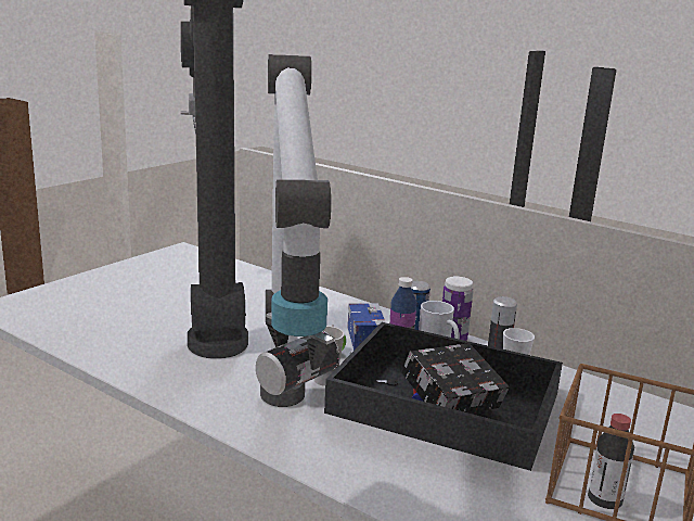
[request] Ranking the jar at 460,303 and the bottle at 611,465 by distance from the camera, which comes out farther?
[reply] The jar.
[request] Is the spot at 355,404 nearer the camera than the can at 501,319 is?
[reply] Yes.
[request] quick q: the spot at 433,344 under 120 centimetres from the cam?
[reply] No.
